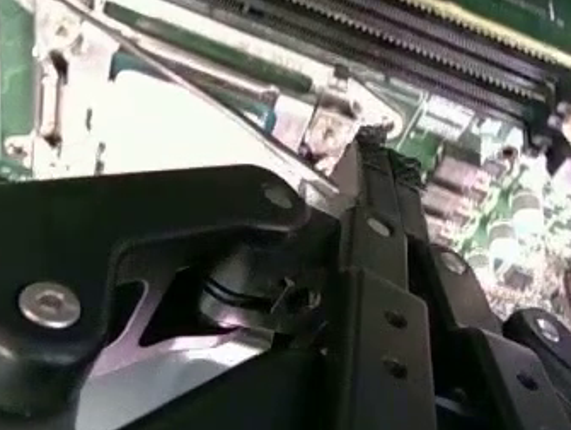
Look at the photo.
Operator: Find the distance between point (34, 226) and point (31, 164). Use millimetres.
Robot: I'd say 135 millimeters.
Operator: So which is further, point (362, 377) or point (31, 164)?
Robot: That would be point (31, 164).
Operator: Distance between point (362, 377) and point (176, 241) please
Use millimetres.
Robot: roughly 33 millimeters
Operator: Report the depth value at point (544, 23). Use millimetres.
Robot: Estimated at 118 millimeters.
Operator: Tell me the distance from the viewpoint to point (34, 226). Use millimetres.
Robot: Its depth is about 83 millimeters.
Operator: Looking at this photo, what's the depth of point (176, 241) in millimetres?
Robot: I'd say 94 millimeters.
